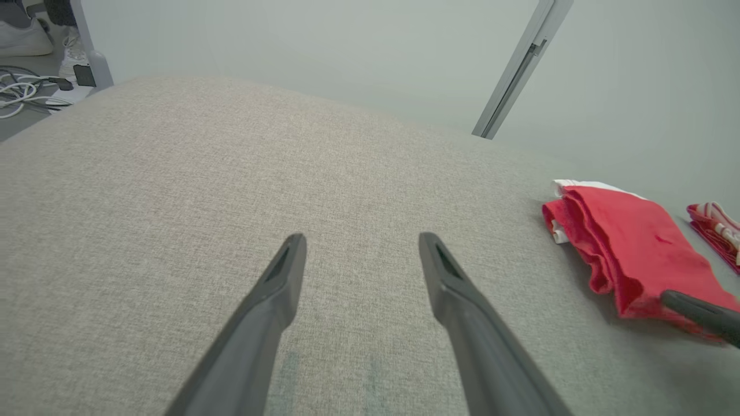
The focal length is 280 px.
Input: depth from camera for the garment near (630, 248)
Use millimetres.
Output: 234
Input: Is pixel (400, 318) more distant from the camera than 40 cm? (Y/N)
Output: N
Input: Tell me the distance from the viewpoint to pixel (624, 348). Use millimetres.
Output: 206
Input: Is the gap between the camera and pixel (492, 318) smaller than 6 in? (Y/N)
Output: Y
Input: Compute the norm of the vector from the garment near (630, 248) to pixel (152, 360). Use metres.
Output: 0.347
